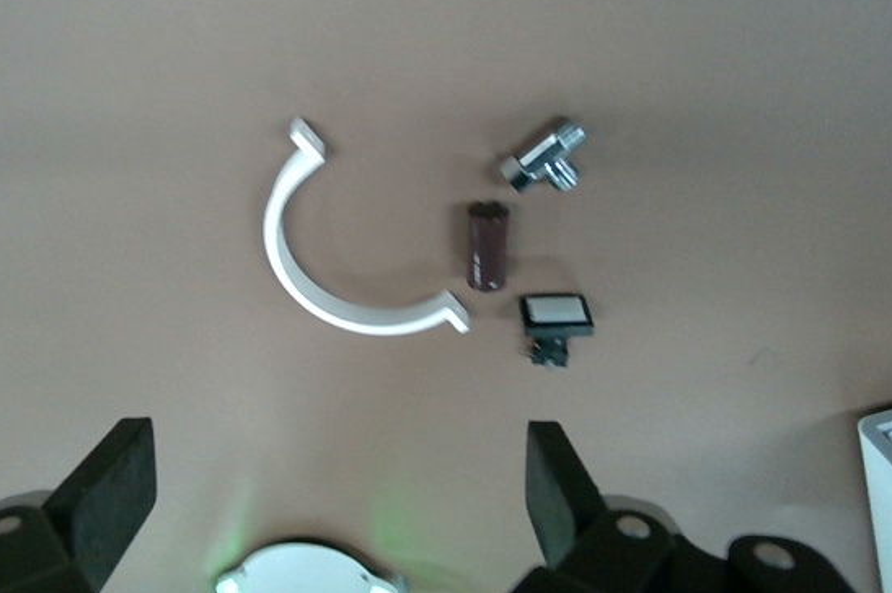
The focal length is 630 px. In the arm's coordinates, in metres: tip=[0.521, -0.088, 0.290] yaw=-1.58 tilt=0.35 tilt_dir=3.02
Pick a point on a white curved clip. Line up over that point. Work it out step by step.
White curved clip: at (297, 281)
Where the gripper would land: (381, 125)
Error right in the picture ≈ -0.065 m
Error up in the picture ≈ -0.119 m
Picture right, in the arm's axes = (cos(yaw), sin(yaw)) = (cos(-1.58), sin(-1.58)) = (-0.009, -1.000)
Picture up, in the arm's axes = (-sin(yaw), cos(yaw)) = (1.000, -0.009)
Move = error right · picture right + error up · picture up = -0.065 · (-0.009, -1.000) + (-0.119) · (1.000, -0.009) = (-0.118, 0.066) m
New position = tip + move = (0.521, -0.088) + (-0.118, 0.066) = (0.403, -0.022) m
Length of the move = √((-0.118)² + 0.066²) = 0.135 m
Lined up already (within 0.02 m)? 0.135 ≥ 0.02, so no
